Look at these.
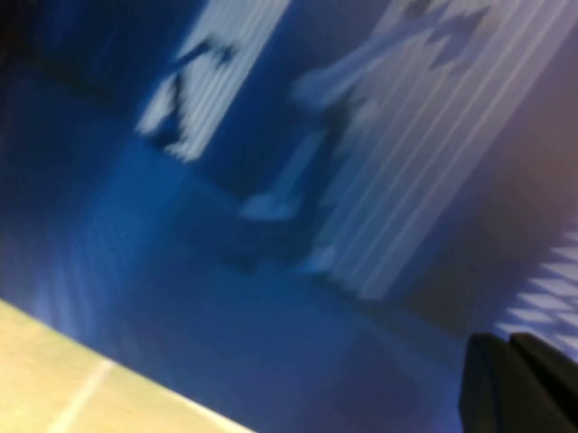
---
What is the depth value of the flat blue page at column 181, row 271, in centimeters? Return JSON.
{"answer_cm": 16.6}
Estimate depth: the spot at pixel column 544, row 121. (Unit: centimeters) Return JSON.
{"answer_cm": 17.1}
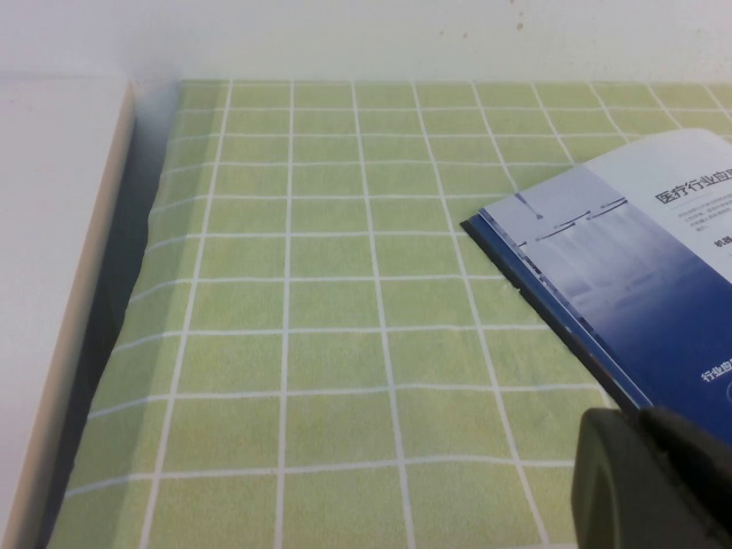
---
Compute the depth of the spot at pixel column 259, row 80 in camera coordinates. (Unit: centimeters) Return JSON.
{"answer_cm": 60.2}
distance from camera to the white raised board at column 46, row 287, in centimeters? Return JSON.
{"answer_cm": 37.9}
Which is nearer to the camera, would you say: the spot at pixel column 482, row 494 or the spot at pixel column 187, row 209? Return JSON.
{"answer": "spot at pixel column 482, row 494"}
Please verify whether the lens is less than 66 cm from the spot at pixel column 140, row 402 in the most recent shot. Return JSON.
{"answer": true}
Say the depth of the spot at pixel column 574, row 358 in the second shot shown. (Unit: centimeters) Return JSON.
{"answer_cm": 35.5}
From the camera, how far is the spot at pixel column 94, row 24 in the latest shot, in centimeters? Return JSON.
{"answer_cm": 55.7}
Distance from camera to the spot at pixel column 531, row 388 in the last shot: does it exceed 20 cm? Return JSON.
{"answer": true}
